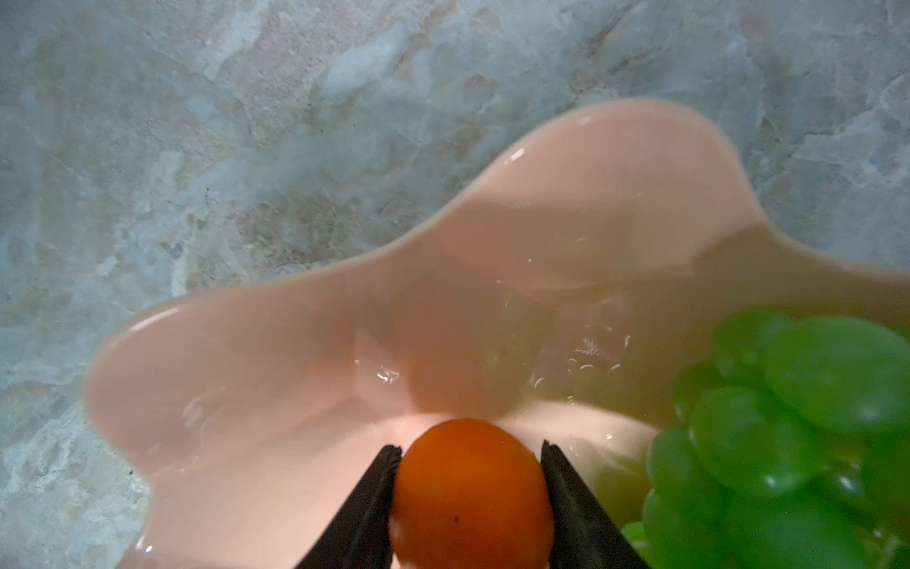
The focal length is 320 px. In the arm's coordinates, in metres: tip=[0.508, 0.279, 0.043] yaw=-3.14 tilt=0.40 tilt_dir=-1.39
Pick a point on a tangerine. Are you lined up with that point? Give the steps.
Tangerine: at (470, 496)
Where the gripper would land: (464, 463)
Offset right in the picture ≈ 0.003 m
Offset up in the picture ≈ 0.003 m
Picture right, in the arm's axes = (cos(yaw), sin(yaw)) = (cos(-3.14), sin(-3.14)) = (-1.000, -0.002)
Picture up, in the arm's axes = (-sin(yaw), cos(yaw)) = (0.002, -1.000)
Move = offset right · picture right + offset up · picture up = 0.003 · (-1.000, -0.002) + 0.003 · (0.002, -1.000) = (-0.003, -0.003) m
Target = tip + move = (0.508, 0.279) + (-0.003, -0.003) = (0.505, 0.276) m
Distance to move = √((-0.003)² + (-0.003)²) = 0.004 m
Lined up (within 0.02 m)? 0.004 < 0.02, so yes
